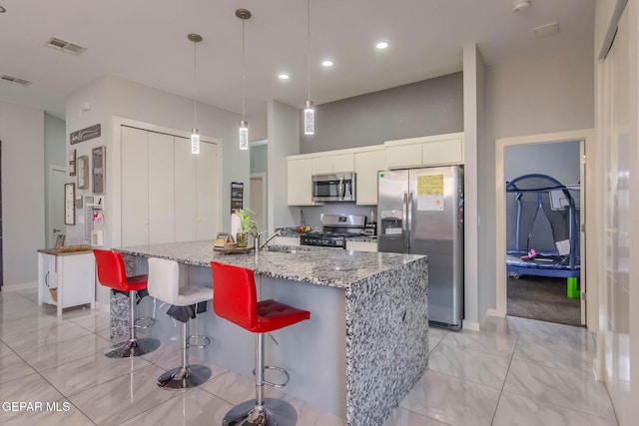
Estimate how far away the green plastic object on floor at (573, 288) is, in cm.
494.9
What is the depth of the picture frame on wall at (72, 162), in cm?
473.8
